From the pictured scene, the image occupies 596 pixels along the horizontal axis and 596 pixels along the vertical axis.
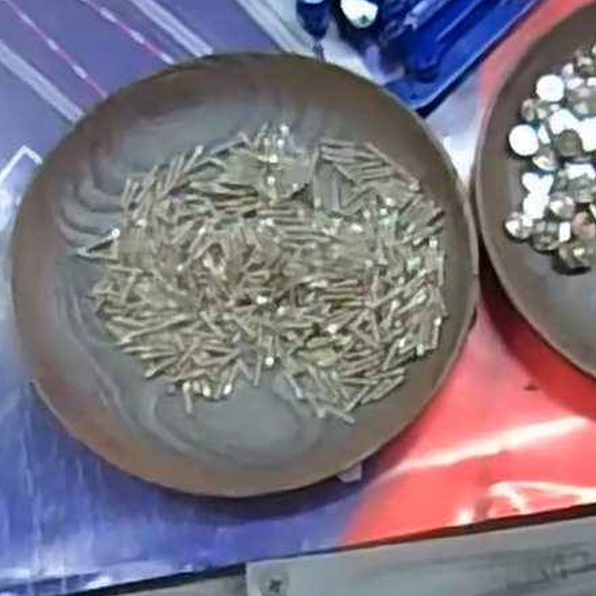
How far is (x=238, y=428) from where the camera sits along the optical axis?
27.1cm

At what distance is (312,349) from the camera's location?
27.3 cm

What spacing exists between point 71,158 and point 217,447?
87 millimetres

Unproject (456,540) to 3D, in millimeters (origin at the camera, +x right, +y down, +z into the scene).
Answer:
(40, 61, 259)

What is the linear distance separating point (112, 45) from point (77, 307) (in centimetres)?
8.1

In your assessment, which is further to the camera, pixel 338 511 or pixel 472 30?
pixel 472 30

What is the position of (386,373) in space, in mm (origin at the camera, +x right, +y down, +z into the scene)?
(23, 19, 267)

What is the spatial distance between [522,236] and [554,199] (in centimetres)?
1.4

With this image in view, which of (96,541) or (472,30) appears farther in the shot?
(472,30)

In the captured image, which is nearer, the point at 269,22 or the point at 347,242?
the point at 347,242

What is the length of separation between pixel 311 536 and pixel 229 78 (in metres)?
0.126

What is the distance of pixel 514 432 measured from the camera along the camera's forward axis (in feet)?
0.889

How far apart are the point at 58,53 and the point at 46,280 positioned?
7.3 cm

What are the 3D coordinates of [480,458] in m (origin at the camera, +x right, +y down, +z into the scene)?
(0.048, 0.042, 0.269)

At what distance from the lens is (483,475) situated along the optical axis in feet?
0.876

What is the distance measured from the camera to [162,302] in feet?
0.907

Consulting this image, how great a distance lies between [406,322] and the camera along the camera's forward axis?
0.268m

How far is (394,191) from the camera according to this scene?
281 mm

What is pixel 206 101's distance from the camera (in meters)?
0.293

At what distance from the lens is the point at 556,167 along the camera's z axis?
27.7 cm

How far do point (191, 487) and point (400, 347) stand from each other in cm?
6.4
